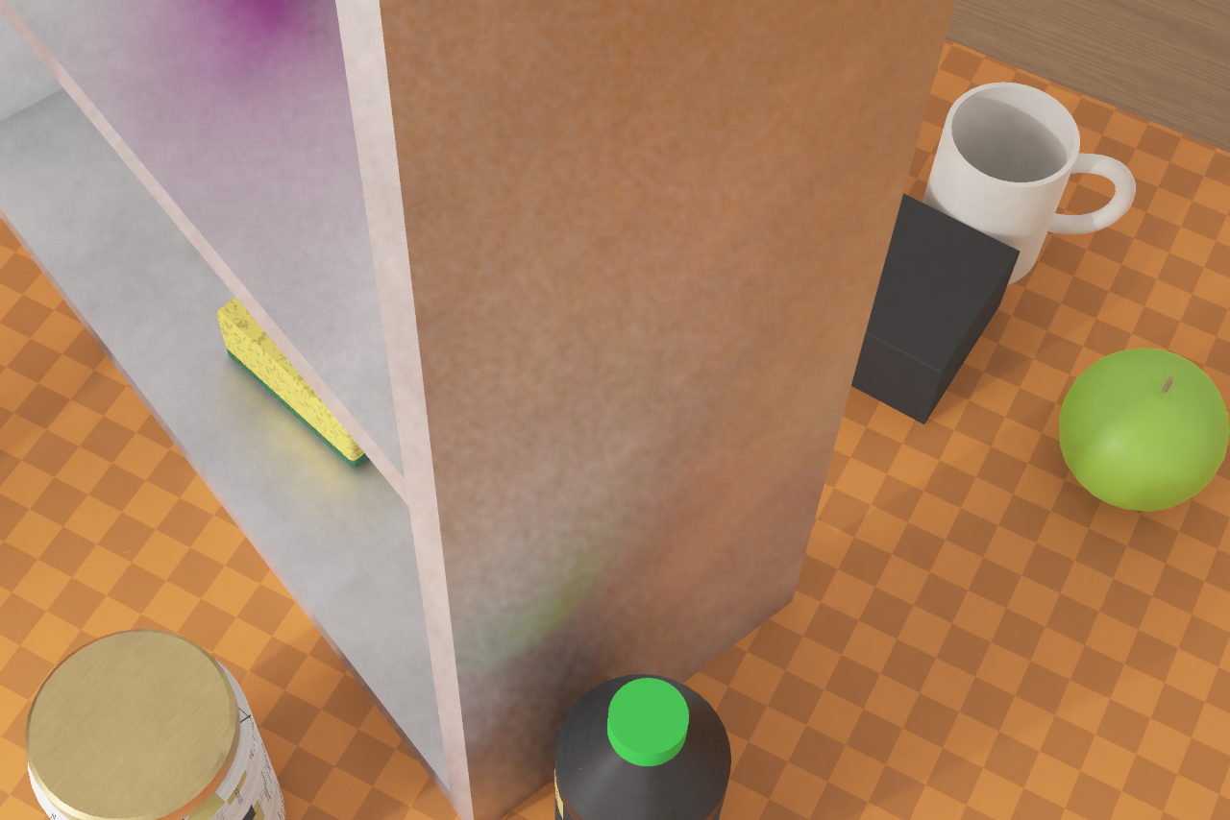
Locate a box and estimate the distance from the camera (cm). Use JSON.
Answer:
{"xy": [929, 307], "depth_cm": 88.4}

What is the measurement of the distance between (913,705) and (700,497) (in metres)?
0.220

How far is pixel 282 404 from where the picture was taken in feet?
2.895

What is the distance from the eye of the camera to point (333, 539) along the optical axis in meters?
0.846

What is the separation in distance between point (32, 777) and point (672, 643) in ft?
0.867

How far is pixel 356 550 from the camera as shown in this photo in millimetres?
843

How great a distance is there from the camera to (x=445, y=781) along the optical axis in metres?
0.788

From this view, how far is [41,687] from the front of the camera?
0.689 m

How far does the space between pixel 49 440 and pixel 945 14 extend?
0.543 metres

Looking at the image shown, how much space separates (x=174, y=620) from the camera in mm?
841

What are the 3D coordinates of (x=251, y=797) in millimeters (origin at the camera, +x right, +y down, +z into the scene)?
(-143, 153, 715)

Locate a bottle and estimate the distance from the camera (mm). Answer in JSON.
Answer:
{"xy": [641, 754], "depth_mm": 666}

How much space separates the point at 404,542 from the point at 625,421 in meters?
0.299

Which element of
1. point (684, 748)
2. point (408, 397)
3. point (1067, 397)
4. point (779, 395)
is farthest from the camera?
point (1067, 397)

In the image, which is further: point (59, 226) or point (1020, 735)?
point (59, 226)

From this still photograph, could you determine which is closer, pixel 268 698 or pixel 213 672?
pixel 213 672

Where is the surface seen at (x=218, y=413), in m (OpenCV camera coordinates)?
(-0.192, 0.002, 0.879)

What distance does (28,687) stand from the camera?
0.822m

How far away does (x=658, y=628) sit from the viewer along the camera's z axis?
74.9 cm
